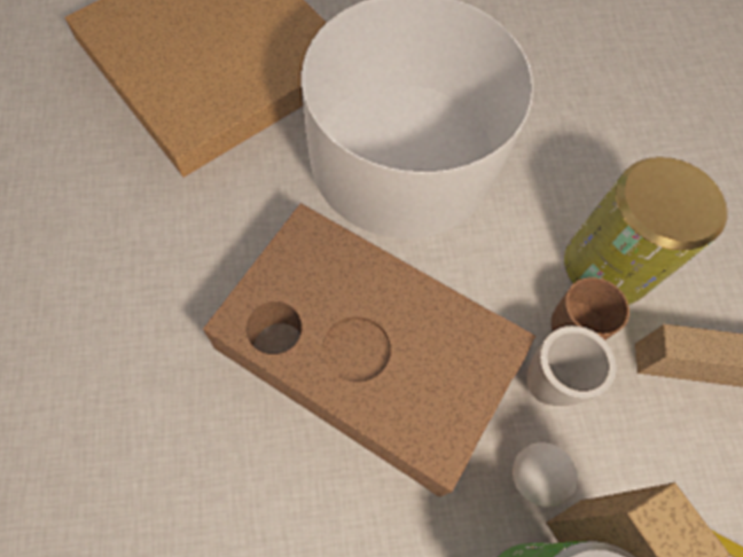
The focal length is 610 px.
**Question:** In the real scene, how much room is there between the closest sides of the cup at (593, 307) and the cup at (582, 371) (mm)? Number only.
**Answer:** 9

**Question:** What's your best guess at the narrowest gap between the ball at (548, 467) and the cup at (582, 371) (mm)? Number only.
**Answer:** 28

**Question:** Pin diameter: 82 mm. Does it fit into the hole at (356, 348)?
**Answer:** no

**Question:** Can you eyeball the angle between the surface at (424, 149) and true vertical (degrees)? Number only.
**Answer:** 90

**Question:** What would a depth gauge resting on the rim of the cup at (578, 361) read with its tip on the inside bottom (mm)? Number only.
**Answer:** 55

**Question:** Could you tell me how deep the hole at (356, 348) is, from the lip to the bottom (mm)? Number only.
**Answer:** 7

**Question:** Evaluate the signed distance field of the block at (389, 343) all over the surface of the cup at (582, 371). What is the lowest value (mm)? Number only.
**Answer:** 5

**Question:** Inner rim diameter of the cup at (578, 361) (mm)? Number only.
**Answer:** 42

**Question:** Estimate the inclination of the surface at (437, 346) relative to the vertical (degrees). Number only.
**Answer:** 90

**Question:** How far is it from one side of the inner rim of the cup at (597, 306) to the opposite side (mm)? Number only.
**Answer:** 44

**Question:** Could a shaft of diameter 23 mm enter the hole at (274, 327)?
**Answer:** yes

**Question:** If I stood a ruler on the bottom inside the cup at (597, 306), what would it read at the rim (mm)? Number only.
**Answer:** 41

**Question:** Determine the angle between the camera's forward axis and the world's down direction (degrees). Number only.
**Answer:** 24

